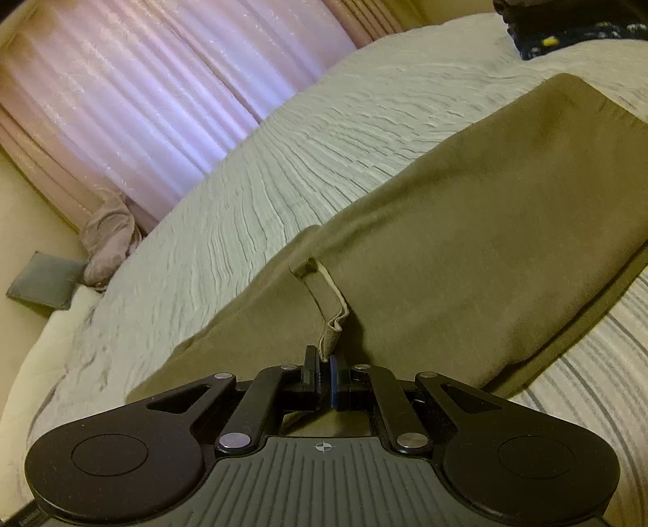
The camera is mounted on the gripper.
> hey which is further back, the spot at (387, 57) or the spot at (184, 93)
the spot at (184, 93)
> the depth at the spot at (157, 110)? [metres]
1.40 metres from the camera.
> What's the distance from my viewpoint to the spot at (252, 84)? [metres]
It's 1.51 metres away.
> distance the spot at (318, 20) and the spot at (74, 182)
[metres]
~1.84 metres
